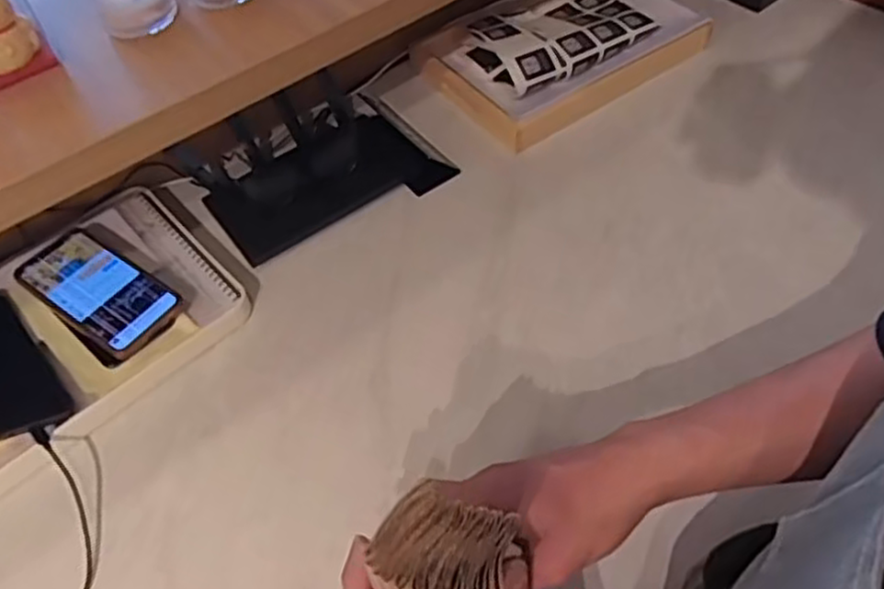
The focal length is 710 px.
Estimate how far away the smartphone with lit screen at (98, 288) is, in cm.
68.0
